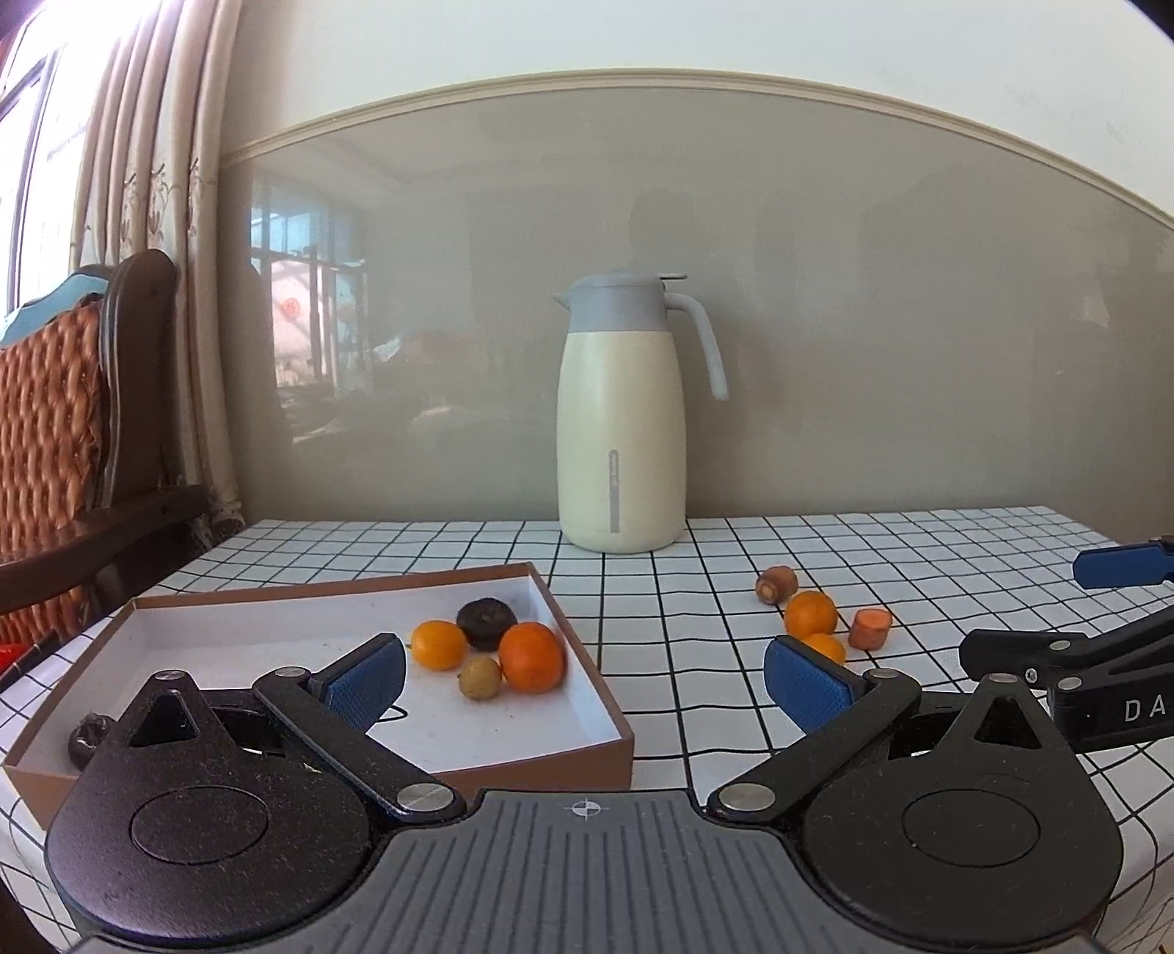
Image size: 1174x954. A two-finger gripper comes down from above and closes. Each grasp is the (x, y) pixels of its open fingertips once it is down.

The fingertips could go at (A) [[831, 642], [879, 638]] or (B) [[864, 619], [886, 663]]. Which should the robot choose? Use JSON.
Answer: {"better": "B", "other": "finger_hits_object"}

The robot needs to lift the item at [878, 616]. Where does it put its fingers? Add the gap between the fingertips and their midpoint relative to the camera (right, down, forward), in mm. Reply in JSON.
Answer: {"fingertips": [[850, 619], [886, 663]], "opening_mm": 64, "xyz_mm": [200, 94, 346]}

